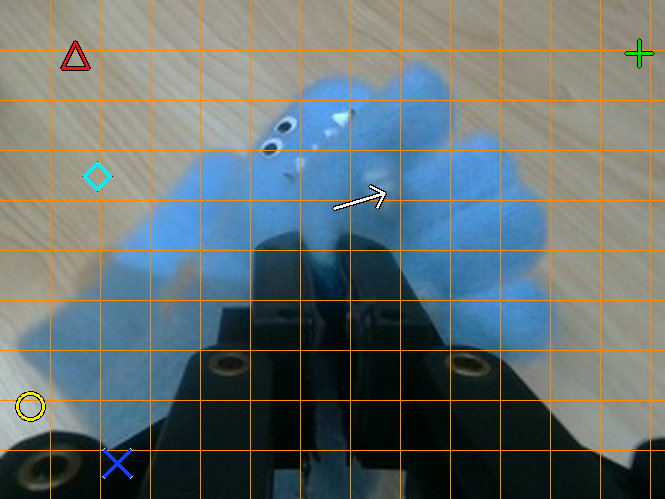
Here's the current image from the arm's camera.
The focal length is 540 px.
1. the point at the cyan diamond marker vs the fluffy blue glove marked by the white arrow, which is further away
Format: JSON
{"answer": "point at the cyan diamond marker"}
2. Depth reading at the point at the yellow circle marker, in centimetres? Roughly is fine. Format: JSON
{"answer_cm": 17}
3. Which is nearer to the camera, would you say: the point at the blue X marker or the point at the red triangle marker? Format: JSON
{"answer": "point at the blue X marker"}
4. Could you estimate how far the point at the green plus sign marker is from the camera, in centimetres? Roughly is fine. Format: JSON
{"answer_cm": 26}
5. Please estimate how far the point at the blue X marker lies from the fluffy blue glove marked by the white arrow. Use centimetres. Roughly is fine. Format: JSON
{"answer_cm": 8}
